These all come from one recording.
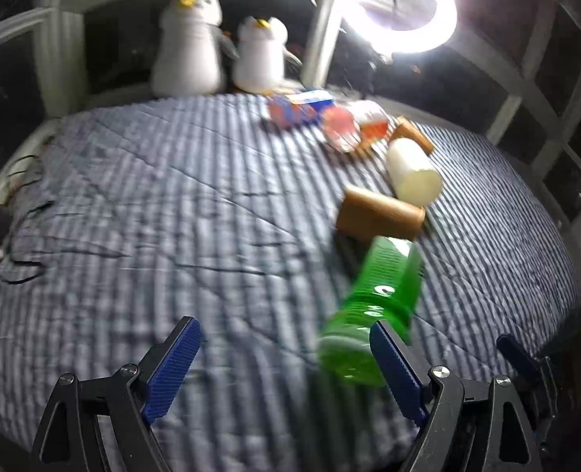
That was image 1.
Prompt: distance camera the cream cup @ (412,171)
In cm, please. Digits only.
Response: 30.3

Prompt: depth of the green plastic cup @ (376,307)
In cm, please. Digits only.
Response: 16.7

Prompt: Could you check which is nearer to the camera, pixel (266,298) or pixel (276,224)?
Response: pixel (266,298)

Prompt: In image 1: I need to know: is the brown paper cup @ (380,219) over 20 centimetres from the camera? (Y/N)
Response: Y

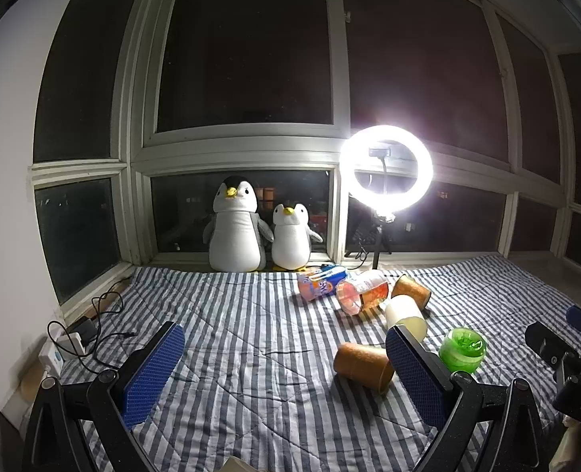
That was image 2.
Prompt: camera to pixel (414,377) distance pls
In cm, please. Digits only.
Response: 7.6

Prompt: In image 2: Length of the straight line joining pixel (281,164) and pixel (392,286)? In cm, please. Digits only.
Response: 50.4

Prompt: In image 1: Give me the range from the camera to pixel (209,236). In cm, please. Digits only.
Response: 25.0

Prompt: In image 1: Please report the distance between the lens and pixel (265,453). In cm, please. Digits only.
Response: 13.5

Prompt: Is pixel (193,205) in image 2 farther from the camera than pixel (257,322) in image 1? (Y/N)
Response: Y

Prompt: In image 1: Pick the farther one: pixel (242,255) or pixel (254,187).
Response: pixel (254,187)

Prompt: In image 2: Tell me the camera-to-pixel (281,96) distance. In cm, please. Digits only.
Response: 72.0

